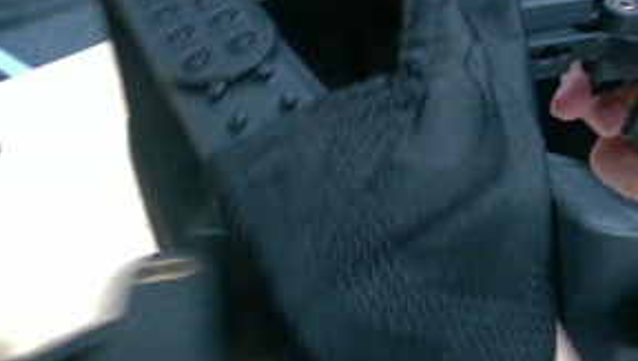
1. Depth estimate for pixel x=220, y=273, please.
The depth is 79 mm.
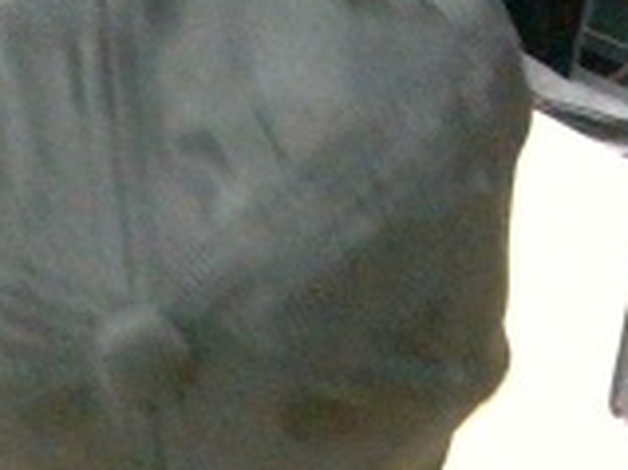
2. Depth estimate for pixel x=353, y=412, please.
The depth is 161 mm.
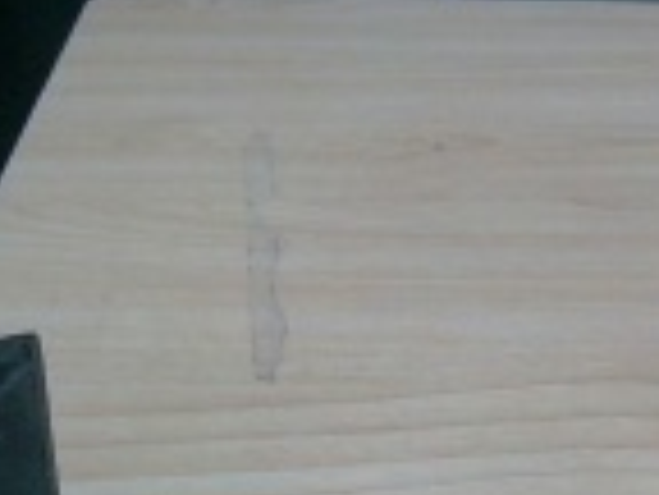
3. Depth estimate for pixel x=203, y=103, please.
The depth is 394 mm.
